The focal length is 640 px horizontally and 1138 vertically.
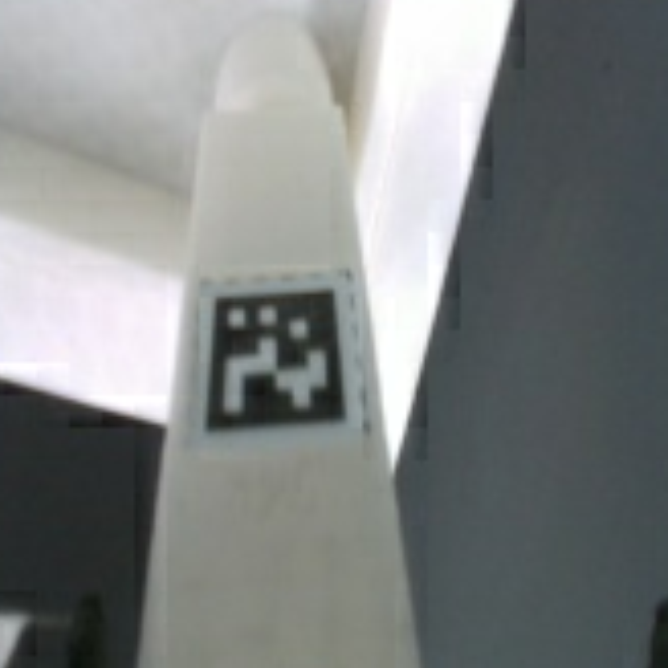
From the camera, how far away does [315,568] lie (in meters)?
0.078

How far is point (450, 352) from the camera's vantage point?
212mm

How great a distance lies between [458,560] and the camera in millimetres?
242

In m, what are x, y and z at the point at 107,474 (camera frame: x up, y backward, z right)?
(-0.026, -0.215, -0.075)

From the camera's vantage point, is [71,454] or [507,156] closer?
[507,156]

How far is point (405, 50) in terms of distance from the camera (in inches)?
5.82

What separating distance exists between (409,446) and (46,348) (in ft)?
0.383

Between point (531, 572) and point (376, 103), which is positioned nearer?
point (376, 103)

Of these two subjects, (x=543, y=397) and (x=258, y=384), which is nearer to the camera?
(x=258, y=384)

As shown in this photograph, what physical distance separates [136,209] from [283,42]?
1.80 inches

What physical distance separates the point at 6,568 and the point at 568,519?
20.1 centimetres

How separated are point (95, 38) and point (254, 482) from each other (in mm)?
111

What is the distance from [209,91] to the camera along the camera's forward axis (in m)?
0.174

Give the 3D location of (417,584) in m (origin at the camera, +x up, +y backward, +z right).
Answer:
(-0.053, -0.244, 0.032)

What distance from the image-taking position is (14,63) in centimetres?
16.7

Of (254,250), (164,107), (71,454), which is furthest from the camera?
(71,454)

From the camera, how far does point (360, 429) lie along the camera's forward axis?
0.090m

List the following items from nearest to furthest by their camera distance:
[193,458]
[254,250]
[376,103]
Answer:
1. [193,458]
2. [254,250]
3. [376,103]

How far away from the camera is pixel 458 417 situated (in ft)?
0.723

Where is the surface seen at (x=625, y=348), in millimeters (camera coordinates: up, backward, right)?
(-3, -217, 98)

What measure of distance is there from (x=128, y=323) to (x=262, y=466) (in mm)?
89

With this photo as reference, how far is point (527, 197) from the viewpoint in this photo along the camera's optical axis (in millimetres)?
196
